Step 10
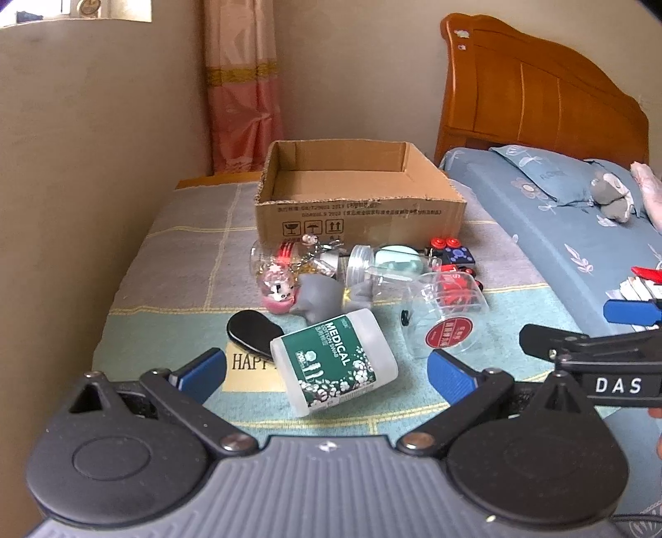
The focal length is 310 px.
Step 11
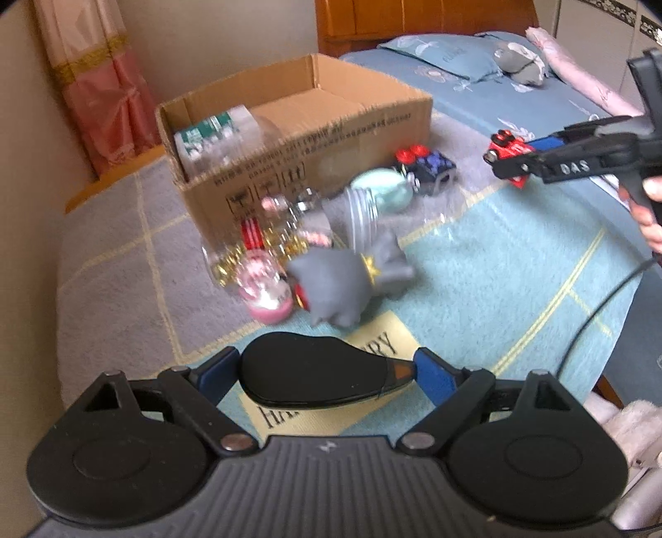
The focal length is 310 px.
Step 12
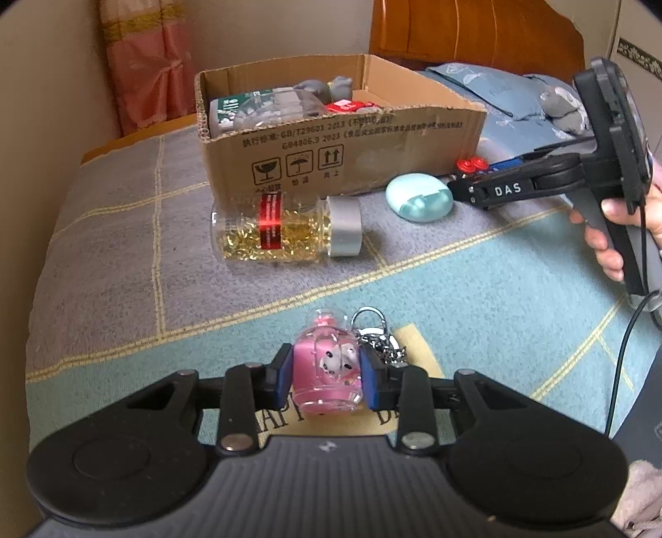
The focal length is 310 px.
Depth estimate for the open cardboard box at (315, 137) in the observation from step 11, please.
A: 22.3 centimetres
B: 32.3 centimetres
A
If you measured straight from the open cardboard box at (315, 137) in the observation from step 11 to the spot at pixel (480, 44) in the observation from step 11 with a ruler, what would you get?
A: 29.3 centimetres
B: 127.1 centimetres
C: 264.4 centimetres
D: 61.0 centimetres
B
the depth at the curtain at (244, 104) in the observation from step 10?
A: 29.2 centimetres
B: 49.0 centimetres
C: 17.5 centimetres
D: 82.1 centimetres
D
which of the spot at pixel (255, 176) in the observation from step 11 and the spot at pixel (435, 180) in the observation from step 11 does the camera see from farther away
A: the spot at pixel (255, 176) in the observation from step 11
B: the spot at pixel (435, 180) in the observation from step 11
B
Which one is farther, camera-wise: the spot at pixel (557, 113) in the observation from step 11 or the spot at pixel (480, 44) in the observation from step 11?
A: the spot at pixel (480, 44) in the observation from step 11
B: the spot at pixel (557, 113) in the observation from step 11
A
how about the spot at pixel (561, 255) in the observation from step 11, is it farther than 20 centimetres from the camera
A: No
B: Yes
B
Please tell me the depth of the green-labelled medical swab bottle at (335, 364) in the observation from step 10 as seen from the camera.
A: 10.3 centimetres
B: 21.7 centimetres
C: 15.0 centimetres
B
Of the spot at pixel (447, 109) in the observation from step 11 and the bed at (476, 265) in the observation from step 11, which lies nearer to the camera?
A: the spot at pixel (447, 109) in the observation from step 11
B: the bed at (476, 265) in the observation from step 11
B
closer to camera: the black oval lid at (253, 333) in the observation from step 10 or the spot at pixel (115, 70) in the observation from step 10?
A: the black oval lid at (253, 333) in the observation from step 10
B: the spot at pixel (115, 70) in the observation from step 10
A
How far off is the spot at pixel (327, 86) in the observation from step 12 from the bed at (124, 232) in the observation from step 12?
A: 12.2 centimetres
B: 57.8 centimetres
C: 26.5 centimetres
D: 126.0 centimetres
C
